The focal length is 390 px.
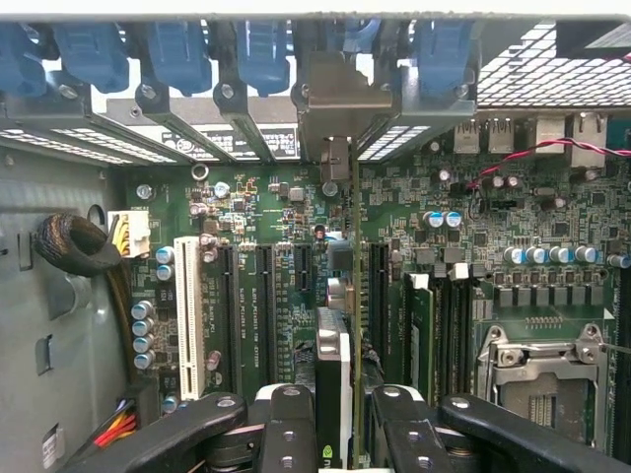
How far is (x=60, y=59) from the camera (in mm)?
98

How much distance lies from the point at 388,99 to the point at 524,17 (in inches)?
1.72

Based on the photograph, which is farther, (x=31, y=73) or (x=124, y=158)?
(x=124, y=158)

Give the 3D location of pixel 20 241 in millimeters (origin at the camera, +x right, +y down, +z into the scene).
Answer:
(-109, 0, 143)

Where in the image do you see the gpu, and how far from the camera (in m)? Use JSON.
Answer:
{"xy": [334, 379], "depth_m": 0.121}

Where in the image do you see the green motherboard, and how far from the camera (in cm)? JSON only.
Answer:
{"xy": [266, 286], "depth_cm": 21.1}

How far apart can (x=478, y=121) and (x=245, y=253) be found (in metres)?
0.138

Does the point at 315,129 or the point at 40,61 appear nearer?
the point at 40,61

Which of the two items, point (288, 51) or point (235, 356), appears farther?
point (235, 356)

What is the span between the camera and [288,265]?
0.214m

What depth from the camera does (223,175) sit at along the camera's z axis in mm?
209

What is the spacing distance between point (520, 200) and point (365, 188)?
85 millimetres

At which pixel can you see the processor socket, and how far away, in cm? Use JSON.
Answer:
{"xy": [542, 379], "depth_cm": 21.9}

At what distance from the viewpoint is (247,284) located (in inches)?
8.40

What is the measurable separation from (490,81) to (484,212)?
90 mm

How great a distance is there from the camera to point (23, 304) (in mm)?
143

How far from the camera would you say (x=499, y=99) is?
163 millimetres

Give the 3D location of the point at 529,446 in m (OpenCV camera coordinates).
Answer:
(0.045, 0.043, 0.081)

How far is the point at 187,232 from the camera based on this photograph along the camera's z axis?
0.211m

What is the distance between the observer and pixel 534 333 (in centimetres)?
21.9
